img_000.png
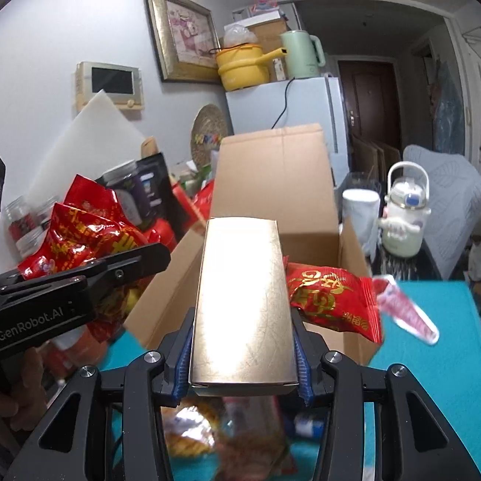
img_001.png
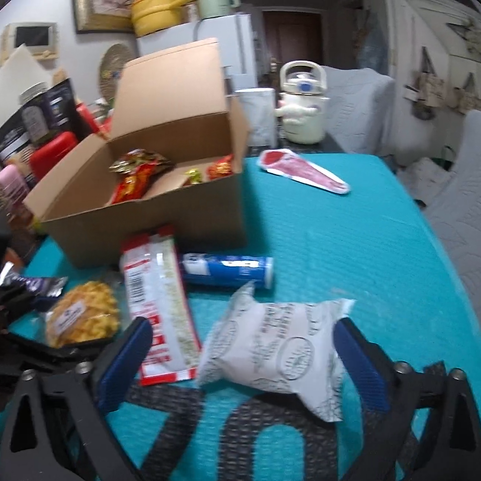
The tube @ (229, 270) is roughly 3 centimeters across.
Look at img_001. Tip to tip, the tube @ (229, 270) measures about 8 centimeters.
